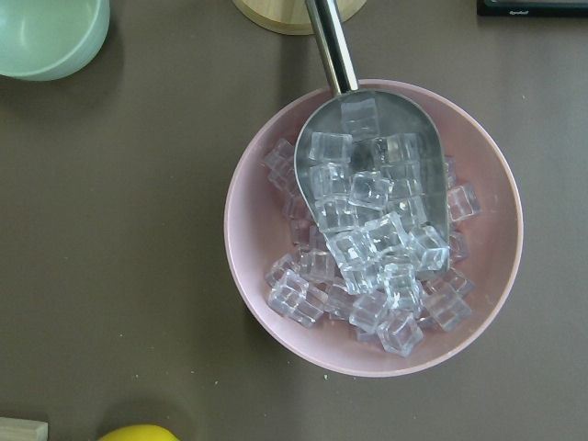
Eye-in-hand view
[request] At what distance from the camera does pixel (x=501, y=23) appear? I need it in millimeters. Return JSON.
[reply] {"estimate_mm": 382}
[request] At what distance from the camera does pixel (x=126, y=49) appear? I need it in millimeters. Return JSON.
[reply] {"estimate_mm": 404}
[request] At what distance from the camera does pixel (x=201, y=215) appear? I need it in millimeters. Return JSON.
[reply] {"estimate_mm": 391}
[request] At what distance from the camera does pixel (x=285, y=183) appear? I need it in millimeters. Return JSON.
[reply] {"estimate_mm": 335}
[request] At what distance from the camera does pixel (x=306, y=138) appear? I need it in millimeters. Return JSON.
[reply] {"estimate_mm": 287}
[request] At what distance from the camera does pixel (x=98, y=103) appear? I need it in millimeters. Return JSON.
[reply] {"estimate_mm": 402}
